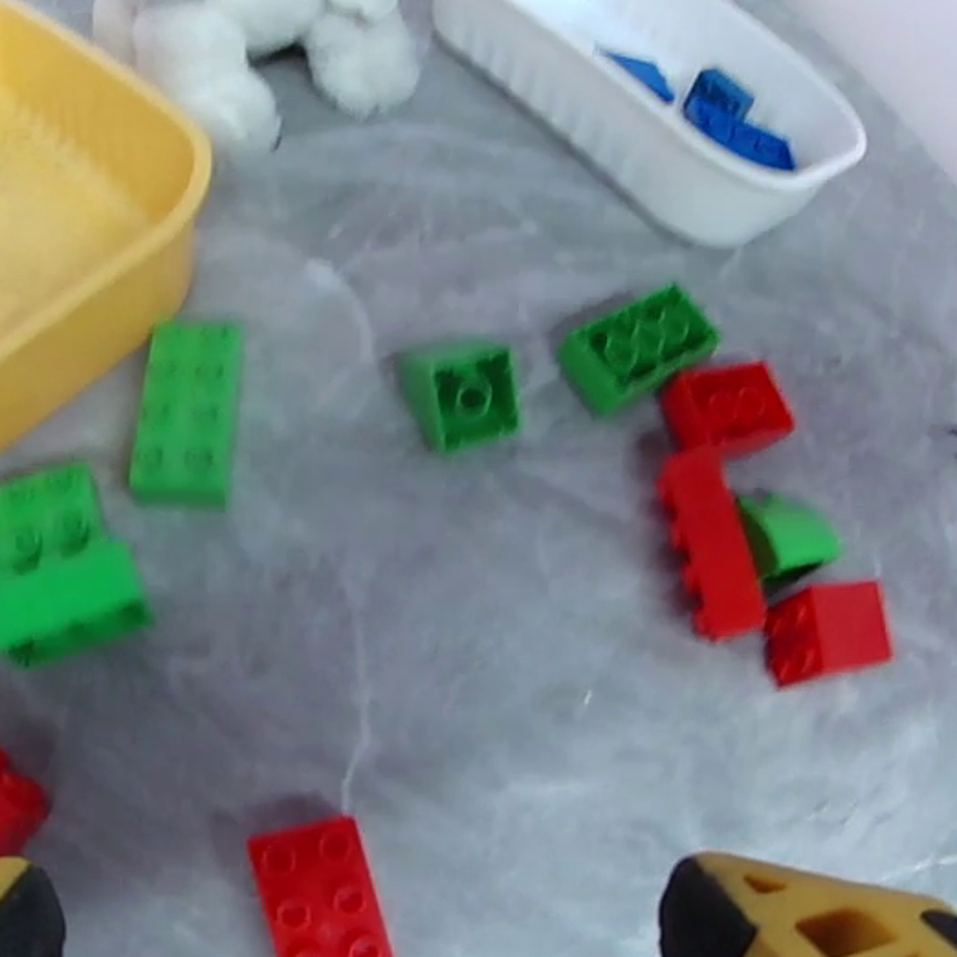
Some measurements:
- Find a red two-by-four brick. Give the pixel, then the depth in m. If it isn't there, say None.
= (329,923), 0.193 metres
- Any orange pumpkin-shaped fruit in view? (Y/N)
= N
